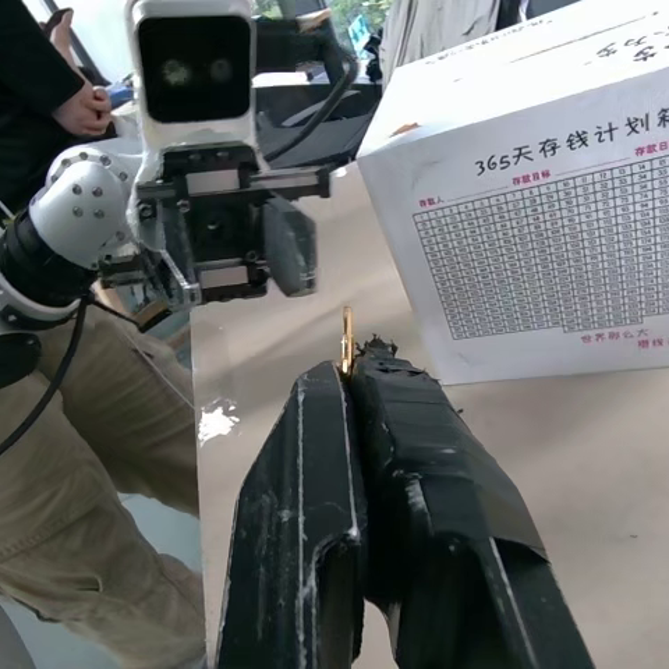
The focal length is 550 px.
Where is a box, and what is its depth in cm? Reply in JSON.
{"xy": [554, 191], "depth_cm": 20.9}
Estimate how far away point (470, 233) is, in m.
0.237
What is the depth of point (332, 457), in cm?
6.5
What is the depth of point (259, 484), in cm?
6.7
